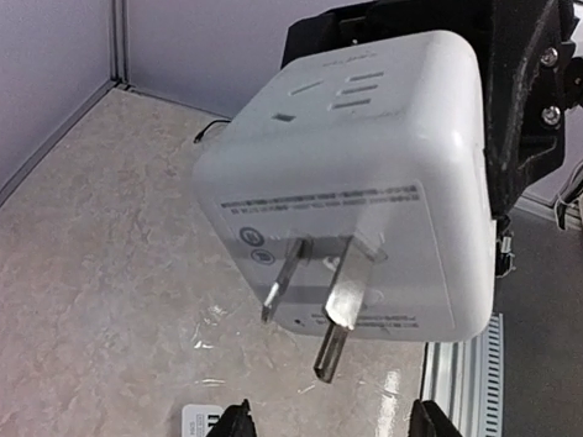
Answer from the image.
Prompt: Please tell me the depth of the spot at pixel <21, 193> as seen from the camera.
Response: Around 0.642 m.

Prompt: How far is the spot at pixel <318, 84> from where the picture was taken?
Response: It's roughly 0.091 m from the lens.

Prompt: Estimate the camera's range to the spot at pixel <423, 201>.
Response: About 0.068 m from the camera.

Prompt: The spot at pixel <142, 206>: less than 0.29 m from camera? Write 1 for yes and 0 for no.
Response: 0

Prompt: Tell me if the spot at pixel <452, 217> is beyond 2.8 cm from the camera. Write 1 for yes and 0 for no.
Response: 1

